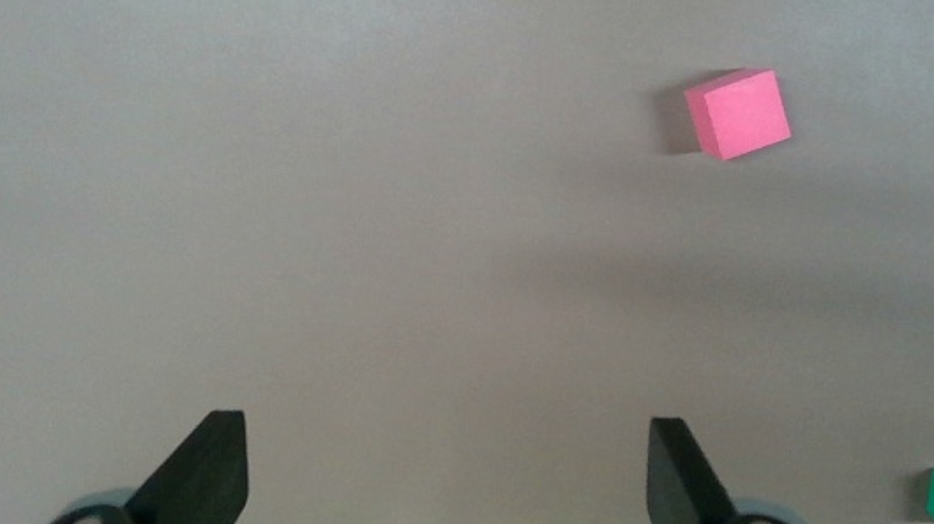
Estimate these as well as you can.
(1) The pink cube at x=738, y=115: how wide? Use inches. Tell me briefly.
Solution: 2.8 inches or so.
